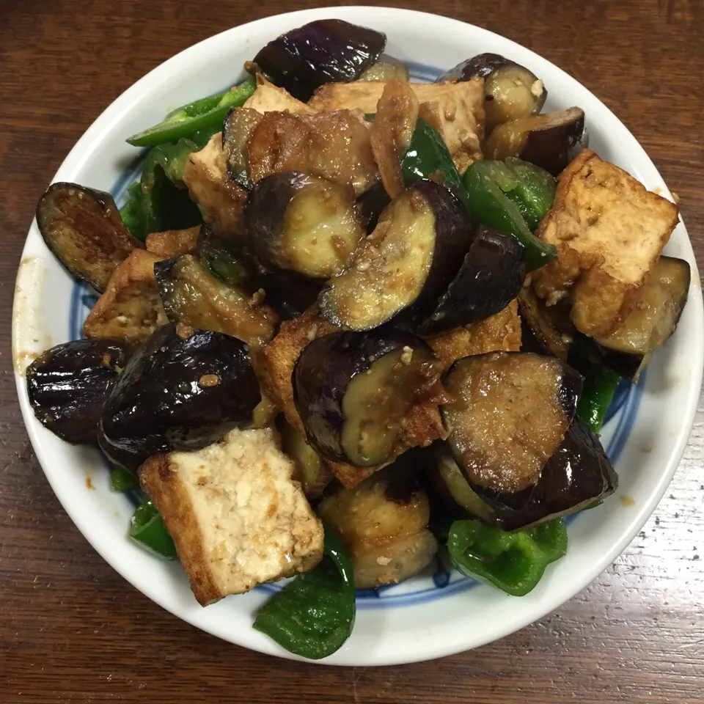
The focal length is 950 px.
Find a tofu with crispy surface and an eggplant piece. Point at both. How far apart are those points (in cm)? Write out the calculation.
Tofu with crispy surface: at (602, 243), depth: about 29.6 cm
Eggplant piece: at (178, 395), depth: about 27.4 cm
Gap in the image plane: about 13.7 cm
Depth gap = 29.6 - 27.4 = 2.2 cm
Total distance = sqrt(gap in the image plane^2 + depth gap^2) = sqrt(13.7^2 + 2.2^2) = 13.9 cm
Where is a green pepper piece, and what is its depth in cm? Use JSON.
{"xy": [314, 606], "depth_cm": 30.2}
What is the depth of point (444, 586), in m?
0.31
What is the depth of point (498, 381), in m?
0.28
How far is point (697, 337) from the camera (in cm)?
31.5
